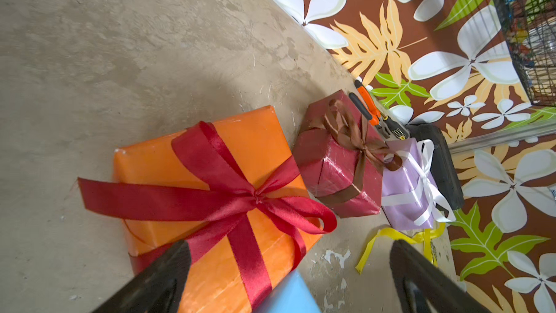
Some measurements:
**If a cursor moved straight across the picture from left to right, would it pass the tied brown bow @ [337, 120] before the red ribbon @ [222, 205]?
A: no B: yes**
A: no

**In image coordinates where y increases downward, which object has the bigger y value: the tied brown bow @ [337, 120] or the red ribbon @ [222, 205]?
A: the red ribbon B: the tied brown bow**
A: the red ribbon

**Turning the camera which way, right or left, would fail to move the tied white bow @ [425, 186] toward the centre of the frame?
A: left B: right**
A: left

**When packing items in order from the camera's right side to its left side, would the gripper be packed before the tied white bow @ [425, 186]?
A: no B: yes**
A: no

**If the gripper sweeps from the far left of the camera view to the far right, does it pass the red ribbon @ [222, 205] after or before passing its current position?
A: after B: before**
B: before

